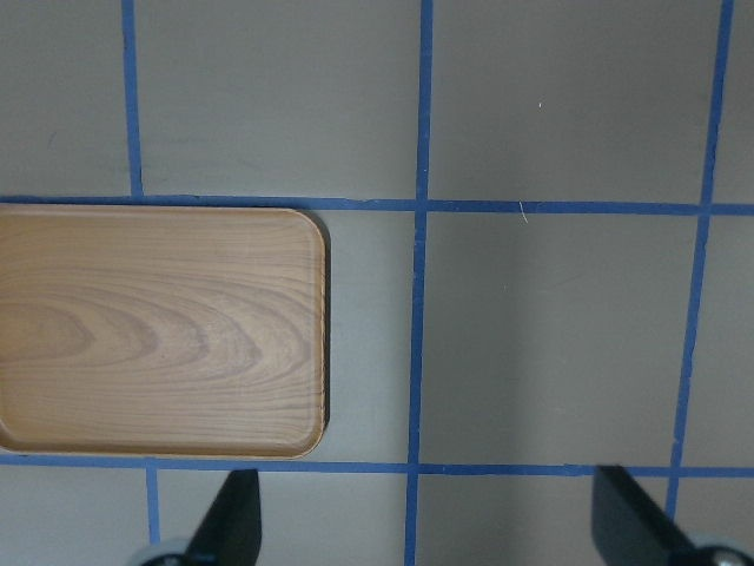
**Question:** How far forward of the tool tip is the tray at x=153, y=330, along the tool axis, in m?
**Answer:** Around 0.319 m

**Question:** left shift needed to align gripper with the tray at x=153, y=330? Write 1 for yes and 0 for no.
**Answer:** 1

